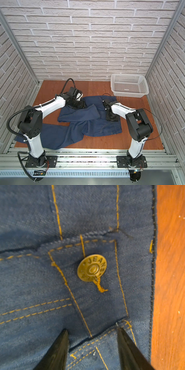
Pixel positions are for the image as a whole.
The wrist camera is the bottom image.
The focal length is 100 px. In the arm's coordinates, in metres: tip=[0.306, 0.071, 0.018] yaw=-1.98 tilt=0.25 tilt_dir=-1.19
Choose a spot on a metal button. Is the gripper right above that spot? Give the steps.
Metal button: at (92, 268)
Going straight down, the gripper lands at: (93, 334)
Error right in the picture ≈ -0.003 m
Error up in the picture ≈ 0.059 m
Picture right, in the arm's axes = (cos(yaw), sin(yaw)) = (cos(-1.98), sin(-1.98)) = (-0.398, -0.917)
Picture up, in the arm's axes = (-sin(yaw), cos(yaw)) = (0.917, -0.398)
Move = error right × picture right + error up × picture up = -0.003 × (-0.398, -0.917) + 0.059 × (0.917, -0.398) = (0.055, -0.021) m
Goal = tip + move = (0.306, 0.071) + (0.055, -0.021) = (0.361, 0.050) m
Length of the move = √(0.055² + (-0.021)²) = 0.059 m
Lined up (within 0.02 m)? 0.059 ≥ 0.02, so no
